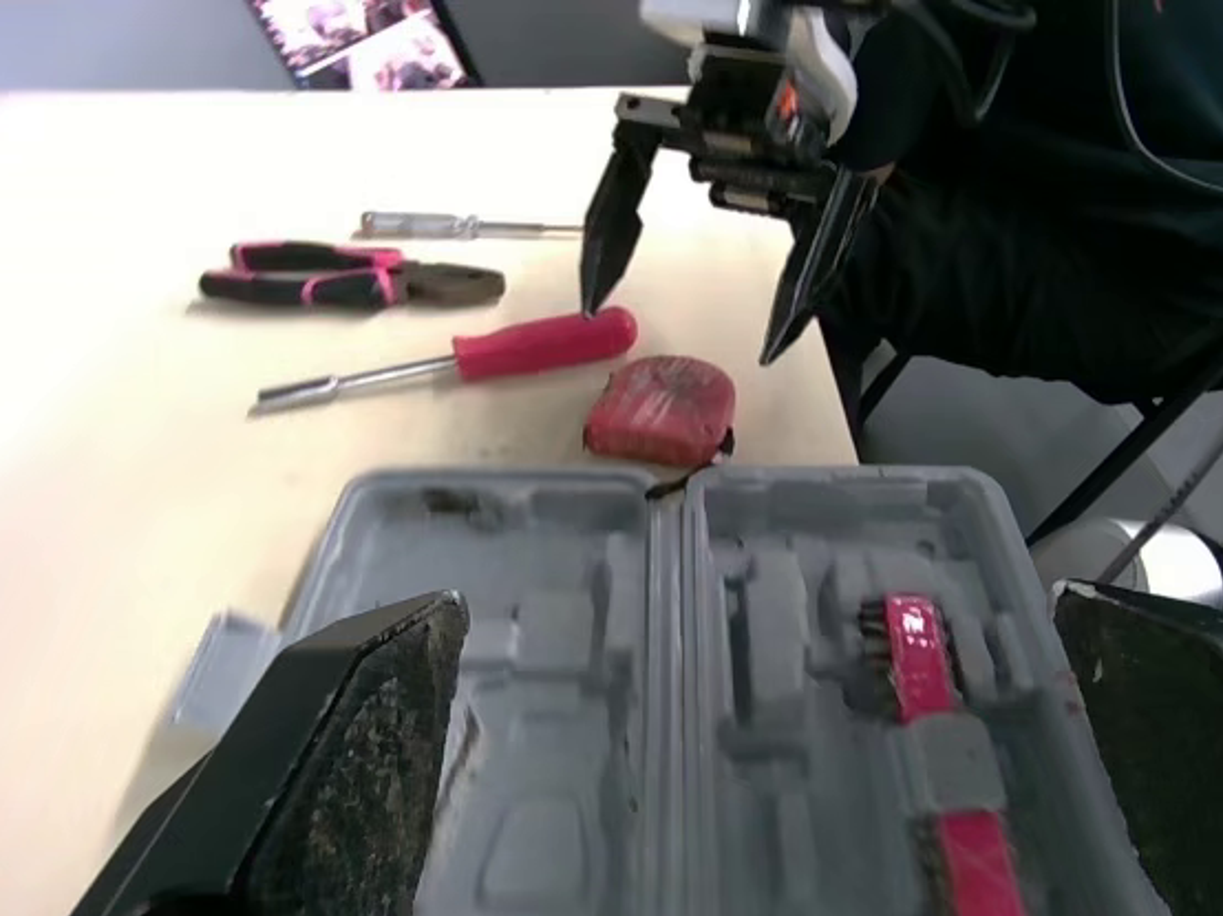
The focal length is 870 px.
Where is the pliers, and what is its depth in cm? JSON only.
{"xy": [270, 274], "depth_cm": 44.1}
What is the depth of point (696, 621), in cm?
27.3
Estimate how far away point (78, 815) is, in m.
0.237
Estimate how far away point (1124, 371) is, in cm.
91.6
